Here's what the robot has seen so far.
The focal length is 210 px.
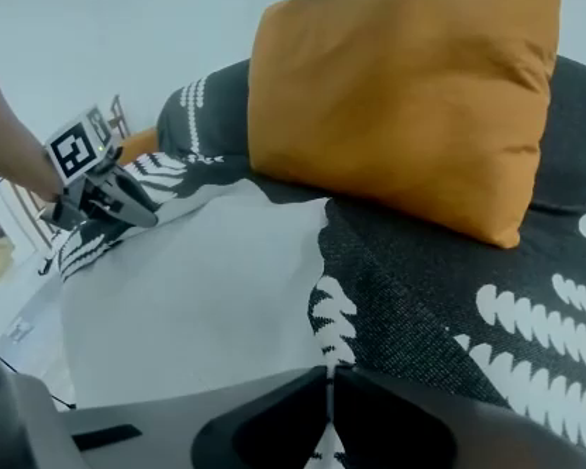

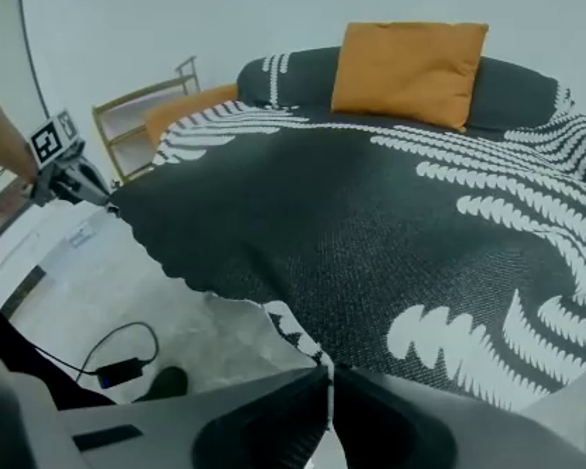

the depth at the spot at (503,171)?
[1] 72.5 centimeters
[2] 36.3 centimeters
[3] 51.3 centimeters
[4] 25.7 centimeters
4

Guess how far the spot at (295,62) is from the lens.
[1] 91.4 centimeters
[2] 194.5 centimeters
1

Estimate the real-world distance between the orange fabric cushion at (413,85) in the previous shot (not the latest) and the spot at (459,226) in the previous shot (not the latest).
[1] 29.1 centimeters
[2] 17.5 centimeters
2

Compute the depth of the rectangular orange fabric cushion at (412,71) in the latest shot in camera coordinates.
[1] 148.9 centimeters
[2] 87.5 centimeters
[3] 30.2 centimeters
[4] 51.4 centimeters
4

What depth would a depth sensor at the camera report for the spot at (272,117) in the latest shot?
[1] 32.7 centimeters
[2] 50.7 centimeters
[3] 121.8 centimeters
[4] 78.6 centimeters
4

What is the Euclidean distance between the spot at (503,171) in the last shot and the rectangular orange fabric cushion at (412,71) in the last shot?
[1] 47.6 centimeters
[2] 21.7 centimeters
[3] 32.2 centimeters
1

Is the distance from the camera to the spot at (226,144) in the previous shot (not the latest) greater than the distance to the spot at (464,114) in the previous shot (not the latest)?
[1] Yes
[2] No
1

